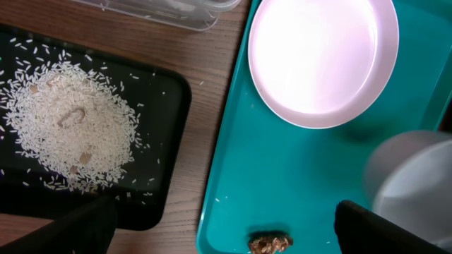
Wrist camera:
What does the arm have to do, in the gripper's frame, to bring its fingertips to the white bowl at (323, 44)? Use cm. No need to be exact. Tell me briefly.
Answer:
12 cm right, 4 cm up and 23 cm forward, gripper frame.
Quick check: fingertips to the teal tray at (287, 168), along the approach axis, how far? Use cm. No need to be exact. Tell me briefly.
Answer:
19 cm.
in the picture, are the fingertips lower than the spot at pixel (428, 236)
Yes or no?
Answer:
No.
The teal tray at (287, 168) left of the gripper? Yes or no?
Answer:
No
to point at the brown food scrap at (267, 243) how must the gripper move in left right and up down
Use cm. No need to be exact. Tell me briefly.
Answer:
Adjust 6 cm right and 21 cm down.
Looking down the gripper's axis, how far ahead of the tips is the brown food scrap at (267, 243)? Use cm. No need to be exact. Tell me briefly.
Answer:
Something like 15 cm.
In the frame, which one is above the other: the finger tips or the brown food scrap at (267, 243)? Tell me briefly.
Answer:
The finger tips appear above the brown food scrap at (267, 243) in the frame.
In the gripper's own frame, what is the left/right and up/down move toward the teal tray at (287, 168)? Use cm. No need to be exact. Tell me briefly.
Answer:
Move 8 cm right and 12 cm down.
